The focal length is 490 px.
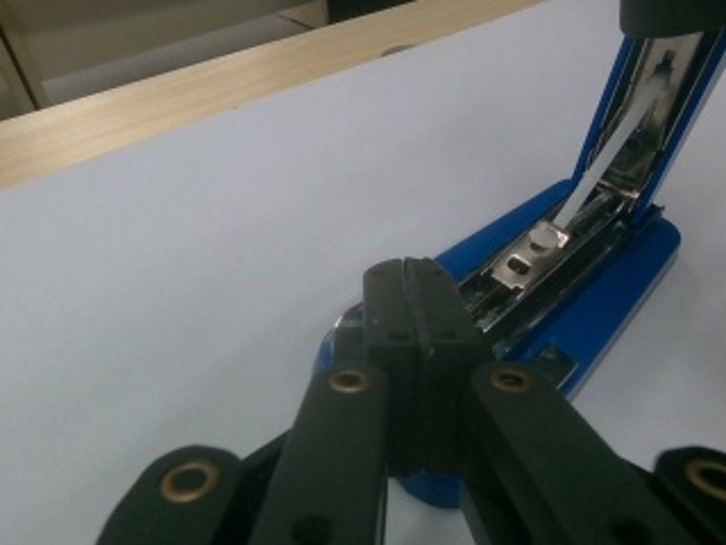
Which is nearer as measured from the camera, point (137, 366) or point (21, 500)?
point (21, 500)

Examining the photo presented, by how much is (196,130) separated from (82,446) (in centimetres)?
14.7

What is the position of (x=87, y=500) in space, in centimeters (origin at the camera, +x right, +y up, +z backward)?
(-6.4, -5.3, -11.3)

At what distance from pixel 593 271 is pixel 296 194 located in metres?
0.110

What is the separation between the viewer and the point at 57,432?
0.405 ft

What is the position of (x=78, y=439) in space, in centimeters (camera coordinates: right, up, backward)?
(-7.2, -4.2, -12.2)

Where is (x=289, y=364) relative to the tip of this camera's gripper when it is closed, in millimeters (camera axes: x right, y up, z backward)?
(-29, -19, -27)

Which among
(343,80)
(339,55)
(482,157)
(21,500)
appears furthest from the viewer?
(339,55)

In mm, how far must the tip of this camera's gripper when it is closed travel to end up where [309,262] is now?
62

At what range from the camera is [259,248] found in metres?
0.172

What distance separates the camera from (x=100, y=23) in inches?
44.96

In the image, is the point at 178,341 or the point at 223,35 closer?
the point at 178,341

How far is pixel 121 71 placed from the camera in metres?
1.242

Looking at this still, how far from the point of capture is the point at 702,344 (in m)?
0.152

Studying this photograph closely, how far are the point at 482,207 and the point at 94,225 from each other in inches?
5.71

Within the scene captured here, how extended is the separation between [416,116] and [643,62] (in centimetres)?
12.3

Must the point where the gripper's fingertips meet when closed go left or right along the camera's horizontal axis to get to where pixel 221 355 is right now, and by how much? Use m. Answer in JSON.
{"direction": "left", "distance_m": 0.049}

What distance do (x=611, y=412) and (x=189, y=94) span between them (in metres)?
0.273

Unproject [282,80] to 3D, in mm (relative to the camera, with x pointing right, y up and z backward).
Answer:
(-50, 120, -307)

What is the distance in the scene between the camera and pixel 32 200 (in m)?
0.184

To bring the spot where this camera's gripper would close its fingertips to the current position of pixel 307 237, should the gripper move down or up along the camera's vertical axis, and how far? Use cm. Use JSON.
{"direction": "up", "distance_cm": 2.0}

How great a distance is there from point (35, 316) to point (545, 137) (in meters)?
0.217

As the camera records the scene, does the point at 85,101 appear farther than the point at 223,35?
No

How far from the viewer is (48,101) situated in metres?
1.155

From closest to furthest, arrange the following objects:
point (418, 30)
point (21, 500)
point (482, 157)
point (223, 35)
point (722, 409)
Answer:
point (21, 500) < point (722, 409) < point (482, 157) < point (418, 30) < point (223, 35)

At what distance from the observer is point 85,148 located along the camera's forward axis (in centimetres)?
24.8

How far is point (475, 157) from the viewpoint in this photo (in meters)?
0.216
